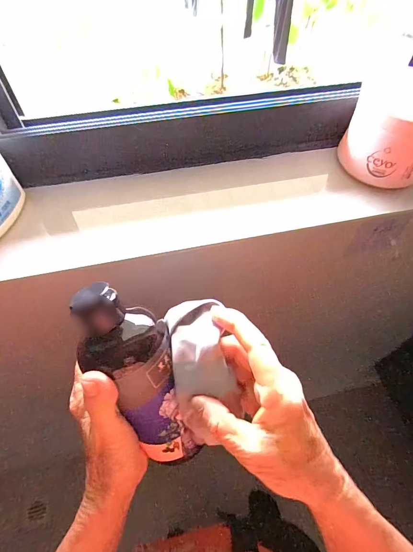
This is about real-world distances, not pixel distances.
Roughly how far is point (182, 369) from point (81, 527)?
141 mm

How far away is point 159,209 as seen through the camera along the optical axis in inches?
15.05

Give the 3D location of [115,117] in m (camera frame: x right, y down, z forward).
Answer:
(-0.118, -0.205, 0.417)

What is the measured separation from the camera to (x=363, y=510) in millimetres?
222

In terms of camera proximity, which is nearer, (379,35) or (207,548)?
(207,548)

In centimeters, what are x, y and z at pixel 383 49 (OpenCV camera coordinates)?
(29.3, -37.4, 53.1)

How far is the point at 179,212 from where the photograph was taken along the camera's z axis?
1.250 feet

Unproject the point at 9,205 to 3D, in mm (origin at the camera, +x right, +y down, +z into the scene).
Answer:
(-197, -70, 322)

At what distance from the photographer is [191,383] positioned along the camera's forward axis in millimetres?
236

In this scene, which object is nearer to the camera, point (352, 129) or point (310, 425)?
point (310, 425)

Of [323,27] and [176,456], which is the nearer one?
[176,456]

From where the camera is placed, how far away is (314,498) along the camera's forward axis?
210 millimetres

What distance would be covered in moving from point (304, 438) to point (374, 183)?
0.954ft

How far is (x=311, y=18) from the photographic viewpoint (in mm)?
661

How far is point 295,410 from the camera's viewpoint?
0.668 ft

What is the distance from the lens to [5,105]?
35.0 centimetres

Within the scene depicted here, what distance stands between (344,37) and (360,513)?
73.3 cm

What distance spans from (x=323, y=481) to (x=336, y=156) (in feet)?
1.121

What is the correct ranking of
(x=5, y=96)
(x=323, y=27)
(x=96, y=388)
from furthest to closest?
(x=323, y=27), (x=5, y=96), (x=96, y=388)

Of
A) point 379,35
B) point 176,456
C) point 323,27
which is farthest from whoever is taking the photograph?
point 323,27

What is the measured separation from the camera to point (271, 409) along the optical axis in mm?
206

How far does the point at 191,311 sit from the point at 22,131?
28.9cm

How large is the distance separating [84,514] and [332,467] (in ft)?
0.607
